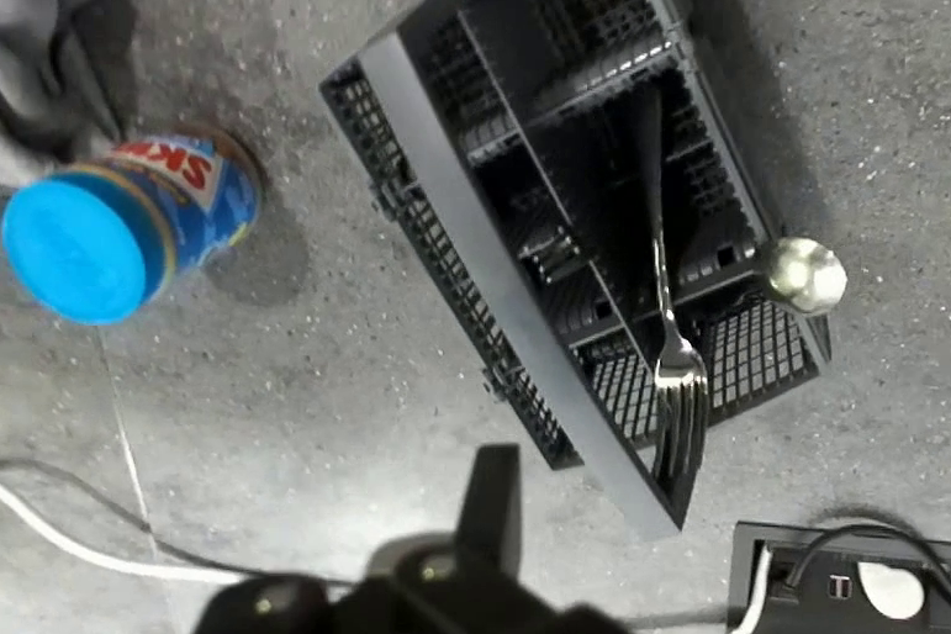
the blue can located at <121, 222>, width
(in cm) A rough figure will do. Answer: ~7 cm.
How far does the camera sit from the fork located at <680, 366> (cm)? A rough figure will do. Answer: ~40 cm.
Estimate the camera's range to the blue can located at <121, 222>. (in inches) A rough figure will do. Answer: ~16 in.
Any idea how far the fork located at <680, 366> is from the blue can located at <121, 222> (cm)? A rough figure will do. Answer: ~27 cm.
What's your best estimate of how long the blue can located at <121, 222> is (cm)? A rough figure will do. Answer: ~14 cm.
